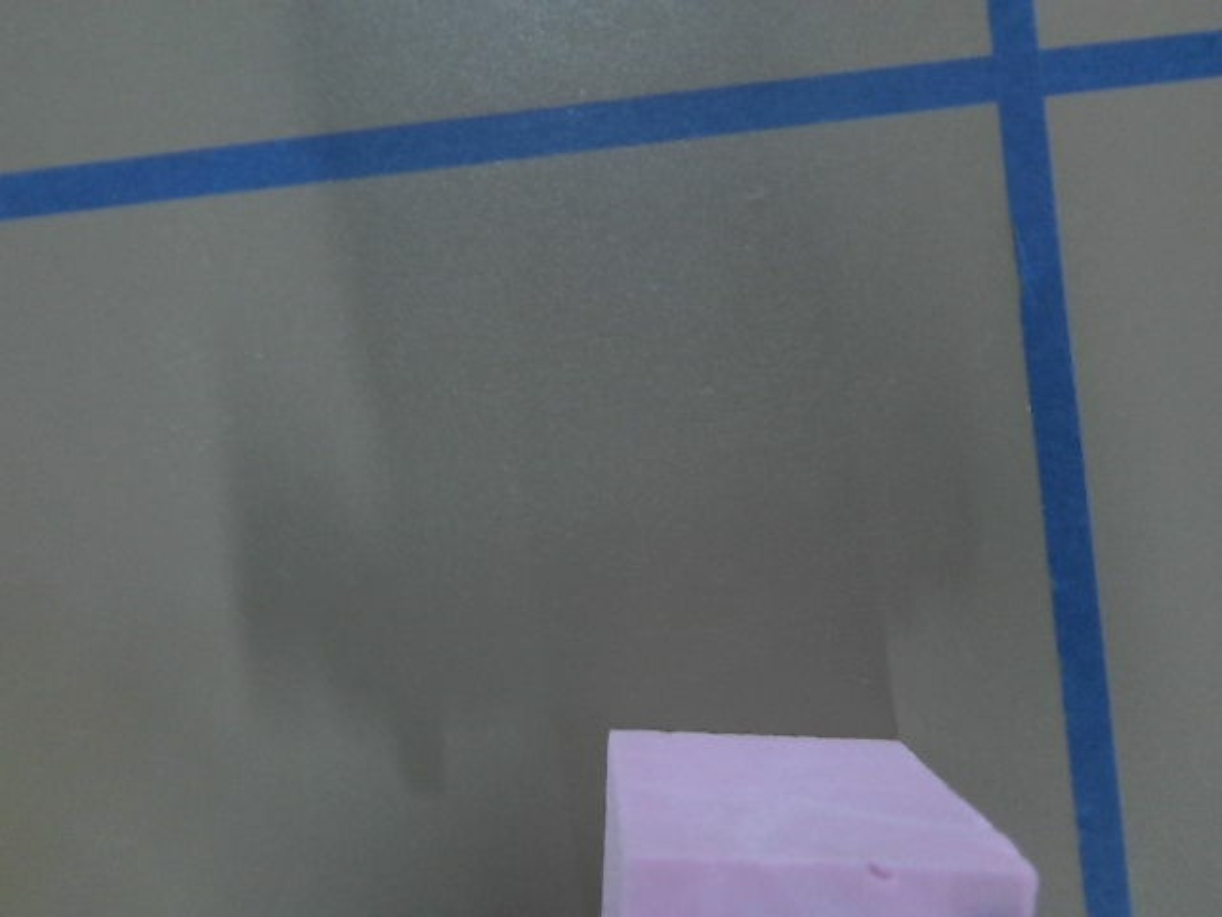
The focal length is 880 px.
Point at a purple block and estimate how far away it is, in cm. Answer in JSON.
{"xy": [728, 826], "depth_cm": 13.2}
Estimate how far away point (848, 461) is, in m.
0.189
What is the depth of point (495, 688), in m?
0.190
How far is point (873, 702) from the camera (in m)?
0.190
